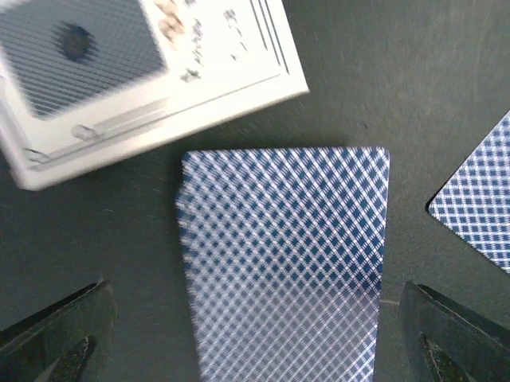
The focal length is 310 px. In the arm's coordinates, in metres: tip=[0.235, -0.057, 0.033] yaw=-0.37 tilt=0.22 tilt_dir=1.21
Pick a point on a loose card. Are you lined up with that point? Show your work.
Loose card: pixel (477, 199)
Going straight down, the gripper lands at: (258, 283)
Gap right in the image ≈ 0.081 m
Gap up in the image ≈ 0.026 m
Image right, in the arm's axes = (cos(yaw), sin(yaw)) = (cos(-0.37), sin(-0.37)) = (0.932, -0.362)
Image up, in the arm's axes = (-sin(yaw), cos(yaw)) = (0.362, 0.932)
Move = gap right × image right + gap up × image up = 0.081 × (0.932, -0.362) + 0.026 × (0.362, 0.932) = (0.085, -0.005) m
Goal = tip + move = (0.235, -0.057) + (0.085, -0.005) = (0.320, -0.062) m
Length of the move = √(0.085² + (-0.005)²) = 0.085 m
Lined up (within 0.02 m)? 0.085 ≥ 0.02, so no
